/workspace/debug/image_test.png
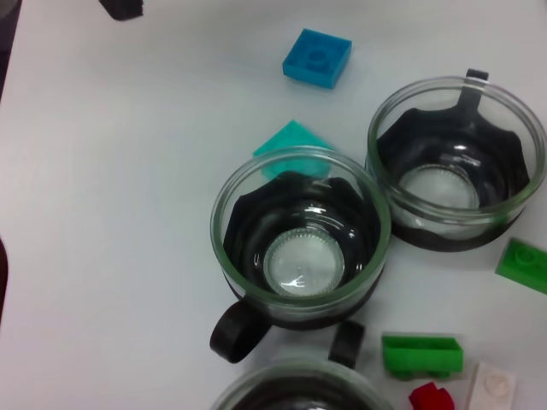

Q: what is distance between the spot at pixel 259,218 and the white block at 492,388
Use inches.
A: 4.8 in
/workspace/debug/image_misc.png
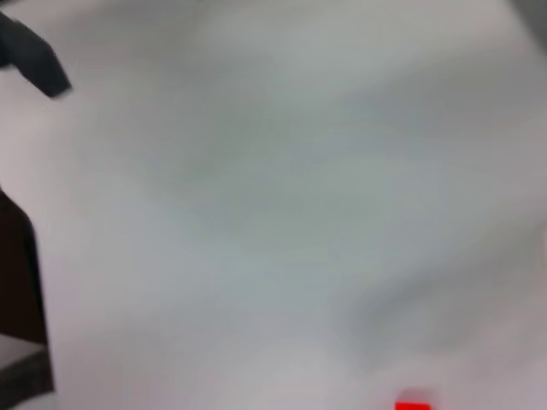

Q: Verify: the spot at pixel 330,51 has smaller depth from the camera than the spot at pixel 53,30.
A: yes
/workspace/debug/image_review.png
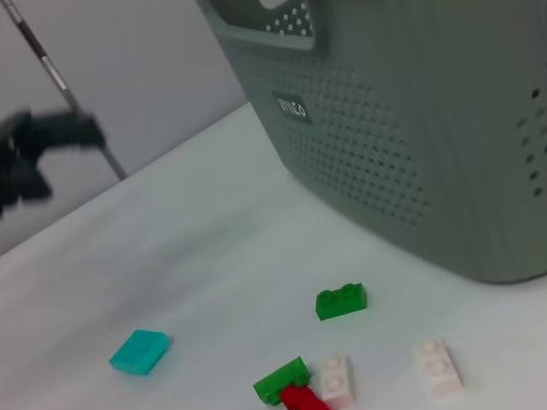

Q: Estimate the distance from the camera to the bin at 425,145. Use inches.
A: 12.7 in
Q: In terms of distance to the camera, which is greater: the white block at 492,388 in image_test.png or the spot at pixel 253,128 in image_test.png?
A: the spot at pixel 253,128 in image_test.png
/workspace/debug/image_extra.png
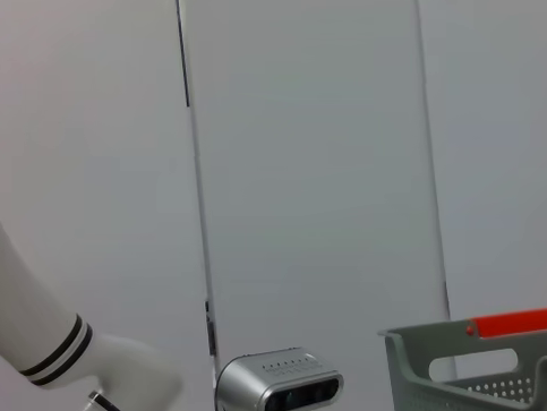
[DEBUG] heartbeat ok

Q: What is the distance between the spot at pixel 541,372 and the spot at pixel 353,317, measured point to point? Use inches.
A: 20.2 in
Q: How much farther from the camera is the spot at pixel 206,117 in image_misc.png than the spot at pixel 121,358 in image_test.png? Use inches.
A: 3.6 in
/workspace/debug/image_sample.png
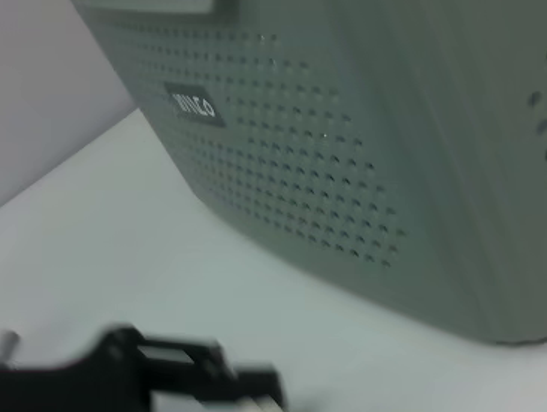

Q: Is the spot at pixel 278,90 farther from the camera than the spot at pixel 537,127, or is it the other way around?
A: the spot at pixel 278,90
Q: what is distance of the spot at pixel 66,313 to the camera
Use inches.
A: 21.9 in
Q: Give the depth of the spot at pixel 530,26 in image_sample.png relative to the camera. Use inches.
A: 10.9 in
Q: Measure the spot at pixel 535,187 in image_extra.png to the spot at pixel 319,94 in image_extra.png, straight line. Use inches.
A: 12.6 in
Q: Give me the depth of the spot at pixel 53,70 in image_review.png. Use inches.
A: 30.5 in
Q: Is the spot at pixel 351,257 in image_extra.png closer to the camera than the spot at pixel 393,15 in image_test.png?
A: no
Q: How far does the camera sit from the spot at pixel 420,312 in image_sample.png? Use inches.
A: 14.7 in
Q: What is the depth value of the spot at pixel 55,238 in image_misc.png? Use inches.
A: 12.7 in
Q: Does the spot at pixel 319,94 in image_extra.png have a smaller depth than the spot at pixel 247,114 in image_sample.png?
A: no
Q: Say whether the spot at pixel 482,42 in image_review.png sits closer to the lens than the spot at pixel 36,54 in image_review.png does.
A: yes
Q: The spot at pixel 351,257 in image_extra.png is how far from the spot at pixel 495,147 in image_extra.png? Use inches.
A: 9.6 in
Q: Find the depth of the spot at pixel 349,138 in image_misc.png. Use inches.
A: 12.1 in
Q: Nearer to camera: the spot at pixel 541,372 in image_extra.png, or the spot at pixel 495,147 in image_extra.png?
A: the spot at pixel 541,372 in image_extra.png
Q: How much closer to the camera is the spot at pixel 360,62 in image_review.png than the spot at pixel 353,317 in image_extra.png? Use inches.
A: 24.5 in
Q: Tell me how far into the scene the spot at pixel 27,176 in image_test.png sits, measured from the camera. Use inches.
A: 11.9 in
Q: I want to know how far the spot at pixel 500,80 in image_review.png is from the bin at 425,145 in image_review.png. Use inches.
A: 1.9 in
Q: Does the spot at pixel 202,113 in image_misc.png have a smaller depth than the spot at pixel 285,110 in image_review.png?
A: yes
